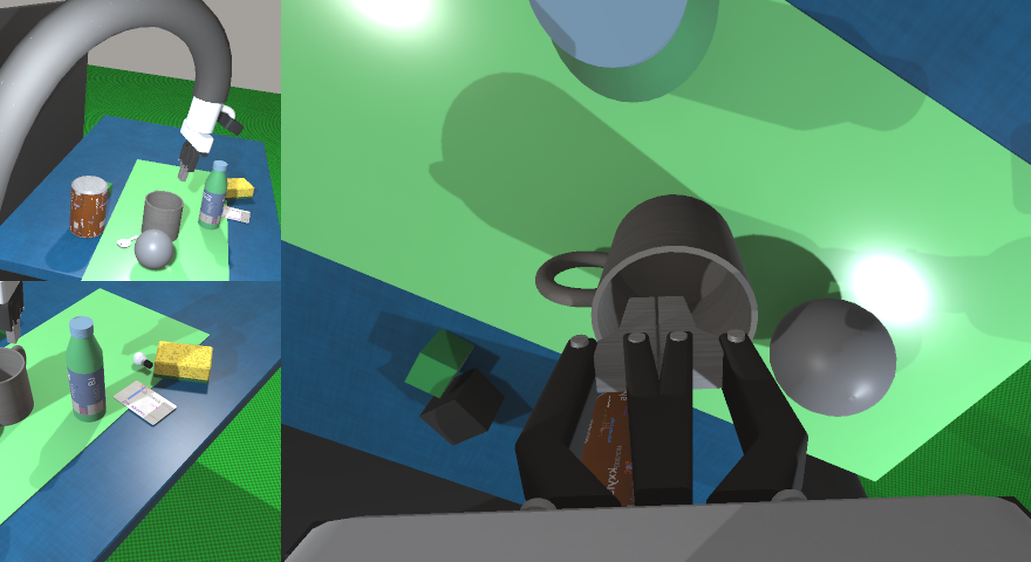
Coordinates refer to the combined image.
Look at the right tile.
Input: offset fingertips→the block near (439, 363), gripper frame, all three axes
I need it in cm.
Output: 15.2 cm left, 9.3 cm down, 11.8 cm forward.
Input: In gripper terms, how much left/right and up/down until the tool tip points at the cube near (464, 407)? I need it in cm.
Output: 14.1 cm left, 13.1 cm down.
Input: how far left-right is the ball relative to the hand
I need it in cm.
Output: 9.9 cm right.
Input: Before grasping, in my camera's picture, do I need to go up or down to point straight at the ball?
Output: Down.
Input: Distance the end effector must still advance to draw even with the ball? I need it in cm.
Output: 6.3 cm.
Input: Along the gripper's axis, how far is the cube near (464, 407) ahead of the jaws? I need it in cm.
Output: 11.7 cm.
